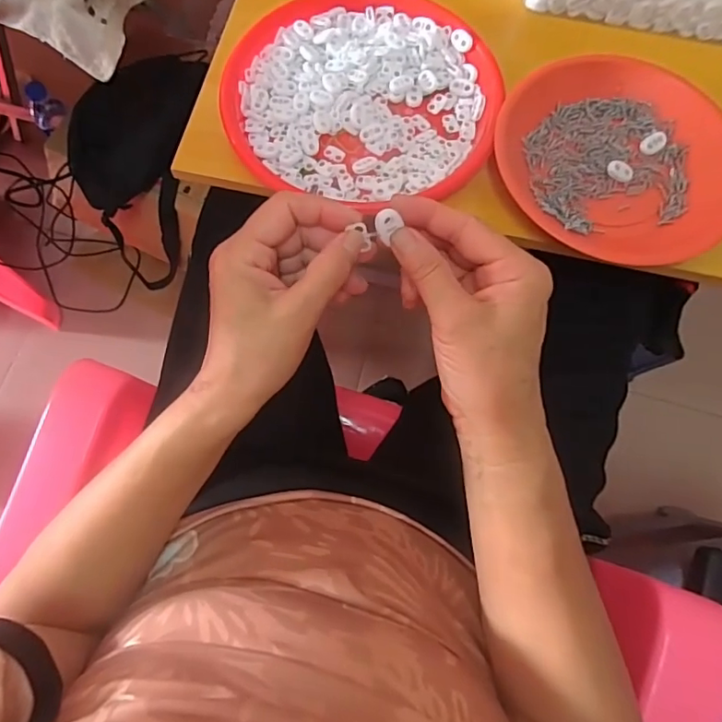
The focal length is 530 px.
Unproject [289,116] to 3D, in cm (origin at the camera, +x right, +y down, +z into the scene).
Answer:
(-6.4, -21.7, 44.5)

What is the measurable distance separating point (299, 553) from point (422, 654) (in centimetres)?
9.0

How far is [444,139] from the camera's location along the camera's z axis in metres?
0.46

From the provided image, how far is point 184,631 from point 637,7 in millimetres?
616

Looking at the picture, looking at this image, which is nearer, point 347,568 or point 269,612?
point 269,612

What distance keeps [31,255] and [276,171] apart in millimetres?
745

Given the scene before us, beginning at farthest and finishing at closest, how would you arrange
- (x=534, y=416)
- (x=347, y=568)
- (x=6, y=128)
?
(x=6, y=128) → (x=347, y=568) → (x=534, y=416)

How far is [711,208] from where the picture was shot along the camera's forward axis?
451 mm

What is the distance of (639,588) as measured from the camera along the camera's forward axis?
410 mm

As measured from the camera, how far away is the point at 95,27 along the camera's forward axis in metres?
0.50

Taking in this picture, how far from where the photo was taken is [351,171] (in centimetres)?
44.3

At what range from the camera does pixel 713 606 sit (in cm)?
39.6

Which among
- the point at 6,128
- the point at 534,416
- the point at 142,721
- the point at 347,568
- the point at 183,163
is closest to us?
the point at 142,721

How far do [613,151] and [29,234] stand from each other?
0.96 m

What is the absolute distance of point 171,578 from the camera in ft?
1.16

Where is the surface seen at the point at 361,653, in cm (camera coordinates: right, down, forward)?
(-0.3, 15.4, 30.0)

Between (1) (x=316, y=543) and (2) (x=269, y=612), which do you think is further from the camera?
(1) (x=316, y=543)

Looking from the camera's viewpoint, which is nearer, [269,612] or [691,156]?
[269,612]

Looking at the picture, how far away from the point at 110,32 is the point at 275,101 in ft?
0.76

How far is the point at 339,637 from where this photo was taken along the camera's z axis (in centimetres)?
30.4

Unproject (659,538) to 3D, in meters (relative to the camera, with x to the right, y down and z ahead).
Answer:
(0.369, 0.217, 0.743)

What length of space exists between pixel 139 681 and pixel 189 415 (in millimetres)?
126

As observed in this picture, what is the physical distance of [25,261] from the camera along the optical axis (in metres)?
0.92
